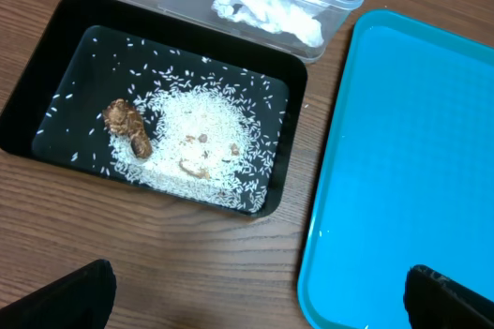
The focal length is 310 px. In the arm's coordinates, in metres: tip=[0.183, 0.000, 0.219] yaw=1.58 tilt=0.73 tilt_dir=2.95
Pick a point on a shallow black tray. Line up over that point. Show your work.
Shallow black tray: pixel (80, 15)
Going straight down, the gripper lands at: (220, 257)
Offset right in the image ≈ -0.164 m
Offset up in the image ≈ 0.254 m
Image right, in the arm's axes = (cos(yaw), sin(yaw)) = (cos(1.58), sin(1.58)) = (-0.009, 1.000)
Image up, in the arm's axes = (-sin(yaw), cos(yaw)) = (-1.000, -0.009)
Move = offset right × image right + offset up × image up = -0.164 × (-0.009, 1.000) + 0.254 × (-1.000, -0.009) = (-0.253, -0.166) m
Target = tip + move = (0.183, 0.000) + (-0.253, -0.166) = (-0.070, -0.166) m
Distance to move = √((-0.253)² + (-0.166)²) = 0.303 m
Lined up before moving (within 0.02 m)? 0.303 ≥ 0.02, so no
